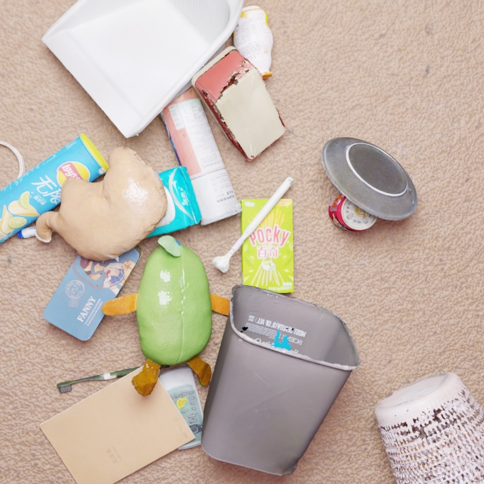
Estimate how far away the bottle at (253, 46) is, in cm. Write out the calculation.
Edge pixels: (262, 8), (262, 77)
Physical size across the line of sight ≈ 10.9 cm
Size in pixels = 77 - 8 = 69 px
Focal length ≈ 620 px
Depth = focal length * physical size / size in pixels = 620 * 10.9 / 69 = 97.9 cm
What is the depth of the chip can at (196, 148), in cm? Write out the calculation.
Edge pixels: (178, 96), (222, 219)
Physical size across the line of sight ≈ 20.8 cm
Size in pixels = sqrt((222 - 178)^2 + (219 - 96)^2) = 131 px
Depth = focal length * physical size / size in pixels = 620 * 20.8 / 131 = 98.4 cm
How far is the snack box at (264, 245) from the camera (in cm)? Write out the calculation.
Edge pixels: (266, 199), (267, 289)
Physical size across the line of sight ≈ 15.0 cm
Size in pixels = sqrt((267 - 266)^2 + (289 - 199)^2) = 90 px
Depth = focal length * physical size / size in pixels = 620 * 15.0 / 90 = 103.3 cm
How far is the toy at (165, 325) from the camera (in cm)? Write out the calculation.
Edge pixels: (157, 240), (157, 379)
Physical size across the line of sight ≈ 22.2 cm
Size in pixels = 379 - 240 = 139 px
Depth = focal length * physical size / size in pixels = 620 * 22.2 / 139 = 99.0 cm
